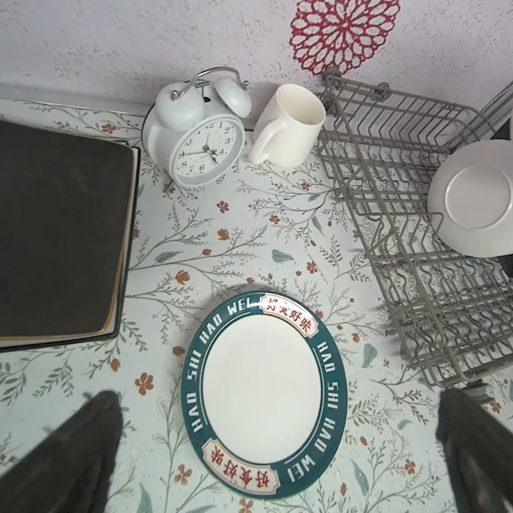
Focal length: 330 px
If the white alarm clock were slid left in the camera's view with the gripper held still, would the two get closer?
no

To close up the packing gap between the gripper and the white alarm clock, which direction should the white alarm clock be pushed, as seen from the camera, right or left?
right

